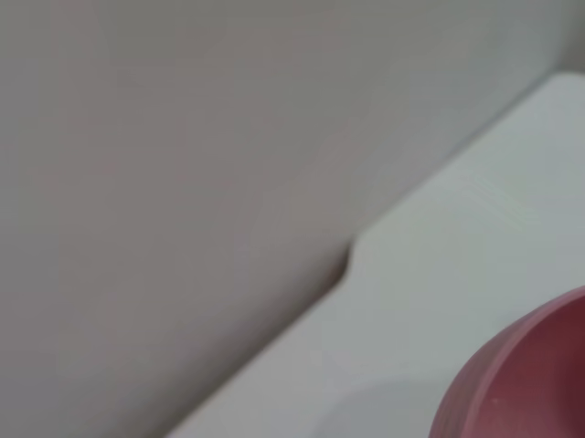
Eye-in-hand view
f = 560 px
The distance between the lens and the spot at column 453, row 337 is 39.1 centimetres.
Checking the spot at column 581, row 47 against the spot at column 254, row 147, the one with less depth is the spot at column 254, row 147.
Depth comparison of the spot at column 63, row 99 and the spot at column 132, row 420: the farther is the spot at column 132, row 420.
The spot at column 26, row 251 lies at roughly 23.8 centimetres from the camera.
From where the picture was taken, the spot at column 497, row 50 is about 50.7 centimetres away.
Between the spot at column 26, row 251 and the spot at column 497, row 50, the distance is 43.7 centimetres.
